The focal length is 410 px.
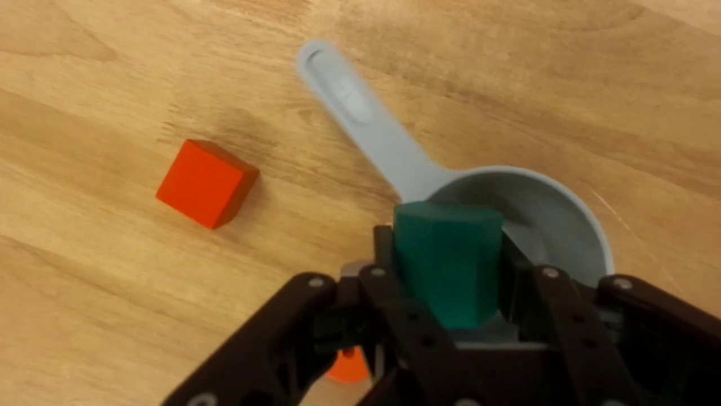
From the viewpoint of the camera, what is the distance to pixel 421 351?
0.085 meters

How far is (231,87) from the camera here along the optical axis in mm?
219

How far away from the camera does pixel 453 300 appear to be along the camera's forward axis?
0.139m

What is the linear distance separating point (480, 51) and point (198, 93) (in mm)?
150

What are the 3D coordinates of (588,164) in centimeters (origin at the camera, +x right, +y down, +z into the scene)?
(12.2, -2.2, 22.3)

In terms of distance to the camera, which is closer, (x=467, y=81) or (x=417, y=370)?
(x=417, y=370)

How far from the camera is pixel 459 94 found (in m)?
0.219

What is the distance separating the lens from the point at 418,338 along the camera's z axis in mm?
89

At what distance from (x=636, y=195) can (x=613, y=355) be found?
17.5 cm

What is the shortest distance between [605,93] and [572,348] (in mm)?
180

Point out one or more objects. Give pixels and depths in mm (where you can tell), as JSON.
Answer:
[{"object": "gray cup", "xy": [555, 217]}, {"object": "red block", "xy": [197, 182], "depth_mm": 196}, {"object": "green block", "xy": [451, 253], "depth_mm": 137}]

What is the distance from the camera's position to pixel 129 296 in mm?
233

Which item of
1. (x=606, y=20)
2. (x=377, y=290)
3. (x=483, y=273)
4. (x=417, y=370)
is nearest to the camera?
(x=417, y=370)

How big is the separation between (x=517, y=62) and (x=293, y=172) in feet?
0.432

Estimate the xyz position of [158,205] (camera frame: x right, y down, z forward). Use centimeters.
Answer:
(-11.2, 0.0, 22.6)

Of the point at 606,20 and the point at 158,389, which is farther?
the point at 158,389

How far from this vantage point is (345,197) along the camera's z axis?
22.6cm

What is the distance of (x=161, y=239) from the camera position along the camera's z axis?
0.229 m
